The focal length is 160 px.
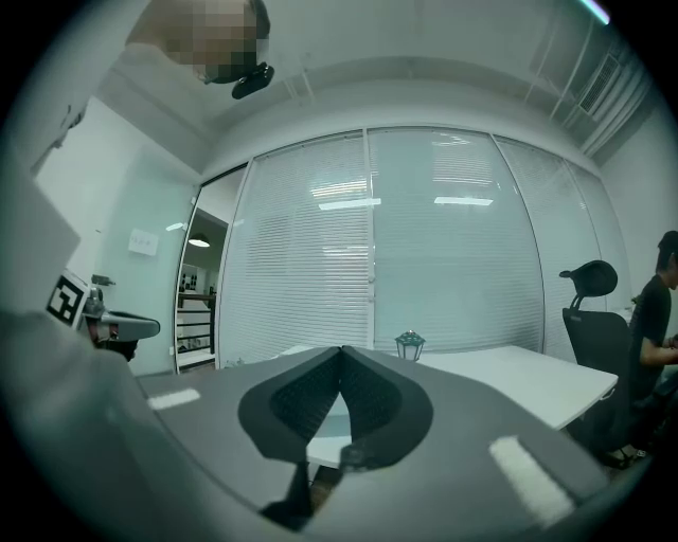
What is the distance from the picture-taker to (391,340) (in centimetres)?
73.4

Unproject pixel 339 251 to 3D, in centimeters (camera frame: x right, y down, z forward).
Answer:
(-1.0, -9.2, 89.7)

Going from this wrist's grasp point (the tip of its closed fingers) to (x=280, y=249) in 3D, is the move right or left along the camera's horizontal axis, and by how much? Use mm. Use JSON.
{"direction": "left", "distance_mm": 390}

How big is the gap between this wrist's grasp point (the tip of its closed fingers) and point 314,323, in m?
0.794

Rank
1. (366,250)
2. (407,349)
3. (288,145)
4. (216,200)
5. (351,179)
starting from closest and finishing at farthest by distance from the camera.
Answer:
(407,349)
(366,250)
(351,179)
(288,145)
(216,200)

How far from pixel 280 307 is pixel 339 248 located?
50.0 centimetres

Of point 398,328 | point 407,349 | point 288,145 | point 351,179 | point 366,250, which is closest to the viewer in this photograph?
point 407,349

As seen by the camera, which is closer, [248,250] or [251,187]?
[248,250]

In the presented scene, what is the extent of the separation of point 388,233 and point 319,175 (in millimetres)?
670

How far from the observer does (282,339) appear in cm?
86.3

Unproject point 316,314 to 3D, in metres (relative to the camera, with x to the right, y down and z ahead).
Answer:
(-0.138, 0.261, 0.853)

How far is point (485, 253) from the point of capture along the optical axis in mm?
691

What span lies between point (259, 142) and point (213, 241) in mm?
3235

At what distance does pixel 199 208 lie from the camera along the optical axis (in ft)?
5.600

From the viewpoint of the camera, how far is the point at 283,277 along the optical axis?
0.946 m

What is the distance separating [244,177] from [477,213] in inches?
72.02

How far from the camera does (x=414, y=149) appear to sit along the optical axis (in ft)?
2.988

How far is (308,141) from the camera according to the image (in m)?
1.143

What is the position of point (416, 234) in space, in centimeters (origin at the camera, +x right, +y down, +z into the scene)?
(40.7, -17.9, 80.6)

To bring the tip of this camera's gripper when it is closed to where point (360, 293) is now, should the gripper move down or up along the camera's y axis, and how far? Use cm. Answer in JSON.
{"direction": "down", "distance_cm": 8.3}

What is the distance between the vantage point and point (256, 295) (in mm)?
960

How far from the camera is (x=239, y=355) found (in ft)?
2.935

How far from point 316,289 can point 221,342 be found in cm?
84.5

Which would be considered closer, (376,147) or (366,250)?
(366,250)

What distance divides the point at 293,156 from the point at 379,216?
3.138ft

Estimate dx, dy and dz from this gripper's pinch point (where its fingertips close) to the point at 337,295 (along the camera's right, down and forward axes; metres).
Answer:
(-0.014, 0.099, 0.741)

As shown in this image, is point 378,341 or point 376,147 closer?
point 378,341
